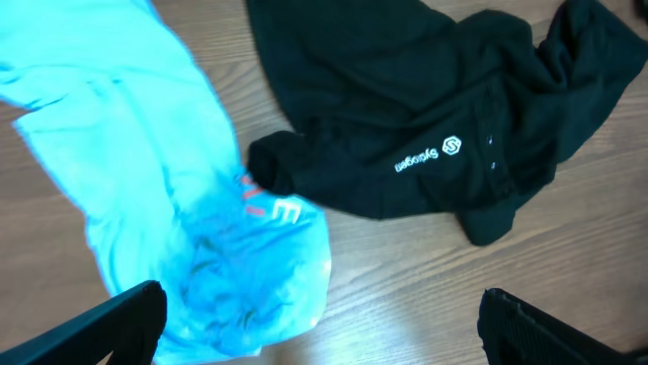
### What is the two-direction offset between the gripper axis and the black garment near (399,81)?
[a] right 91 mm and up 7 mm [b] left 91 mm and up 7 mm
[a] right 91 mm and up 7 mm

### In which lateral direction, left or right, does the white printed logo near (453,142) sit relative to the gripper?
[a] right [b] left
[a] right

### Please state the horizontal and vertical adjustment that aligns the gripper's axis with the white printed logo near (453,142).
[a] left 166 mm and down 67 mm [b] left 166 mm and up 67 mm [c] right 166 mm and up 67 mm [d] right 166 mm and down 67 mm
[d] right 166 mm and down 67 mm

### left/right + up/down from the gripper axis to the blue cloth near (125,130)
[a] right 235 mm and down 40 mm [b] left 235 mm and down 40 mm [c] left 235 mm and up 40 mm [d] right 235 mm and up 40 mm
[b] left 235 mm and down 40 mm

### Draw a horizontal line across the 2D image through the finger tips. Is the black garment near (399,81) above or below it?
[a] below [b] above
[b] above

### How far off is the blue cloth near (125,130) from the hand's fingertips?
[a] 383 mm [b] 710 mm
[a] 383 mm

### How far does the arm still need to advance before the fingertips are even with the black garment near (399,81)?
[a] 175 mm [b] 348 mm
[b] 348 mm

